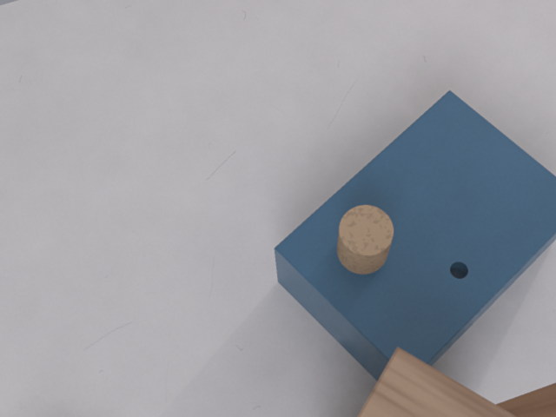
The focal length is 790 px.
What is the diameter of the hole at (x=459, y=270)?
around 7 mm
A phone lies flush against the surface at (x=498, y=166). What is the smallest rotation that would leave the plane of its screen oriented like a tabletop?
around 0°
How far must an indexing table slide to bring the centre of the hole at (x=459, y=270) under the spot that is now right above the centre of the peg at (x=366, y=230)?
around 40 mm
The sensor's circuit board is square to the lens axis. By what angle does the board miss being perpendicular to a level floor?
around 67°
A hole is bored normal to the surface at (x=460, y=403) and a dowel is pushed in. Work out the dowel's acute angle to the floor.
around 90°
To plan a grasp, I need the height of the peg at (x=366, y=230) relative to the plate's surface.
around 22 mm
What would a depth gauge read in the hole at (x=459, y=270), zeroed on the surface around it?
around 8 mm
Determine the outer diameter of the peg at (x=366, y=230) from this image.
around 21 mm
